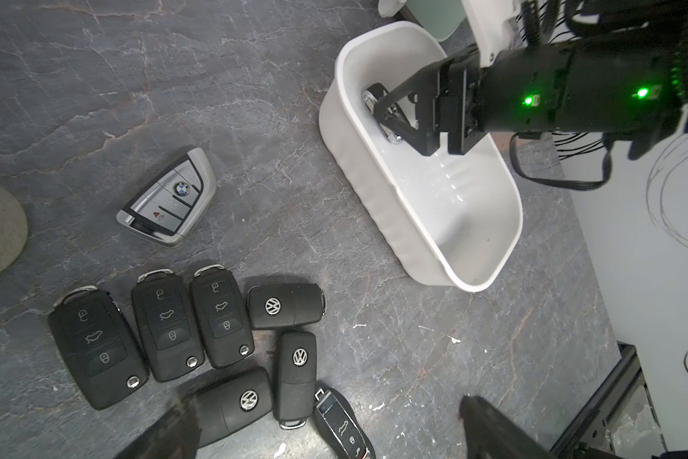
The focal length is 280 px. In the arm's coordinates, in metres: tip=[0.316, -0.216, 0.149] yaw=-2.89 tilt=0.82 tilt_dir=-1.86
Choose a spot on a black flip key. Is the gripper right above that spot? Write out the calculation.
Black flip key: at (281, 304)
Where the gripper would land: (245, 360)
Error right in the picture ≈ 0.025 m
Error up in the picture ≈ 0.037 m
Picture right, in the arm's axes = (cos(yaw), sin(yaw)) = (cos(-2.89), sin(-2.89)) = (-0.969, -0.249)
Picture up, in the arm's axes = (-sin(yaw), cos(yaw)) = (0.249, -0.969)
Move = error right × picture right + error up × picture up = 0.025 × (-0.969, -0.249) + 0.037 × (0.249, -0.969) = (-0.015, -0.042) m
Goal = tip + move = (0.316, -0.216) + (-0.015, -0.042) = (0.301, -0.258) m
Length of the move = √((-0.015)² + (-0.042)²) = 0.045 m
Lined up (within 0.02 m)? 0.045 ≥ 0.02, so no
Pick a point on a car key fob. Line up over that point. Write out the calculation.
Car key fob: at (88, 324)
Where the gripper would land: (245, 360)
Error right in the picture ≈ -0.095 m
Error up in the picture ≈ 0.025 m
Picture right, in the arm's axes = (cos(yaw), sin(yaw)) = (cos(-2.89), sin(-2.89)) = (-0.969, -0.249)
Picture up, in the arm's axes = (-sin(yaw), cos(yaw)) = (0.249, -0.969)
Move = error right × picture right + error up × picture up = -0.095 × (-0.969, -0.249) + 0.025 × (0.249, -0.969) = (0.098, -0.001) m
Goal = tip + move = (0.316, -0.216) + (0.098, -0.001) = (0.414, -0.217) m
Length of the move = √(0.098² + (-0.001)²) = 0.098 m
Lined up before the move (within 0.02 m)? 0.098 ≥ 0.02, so no
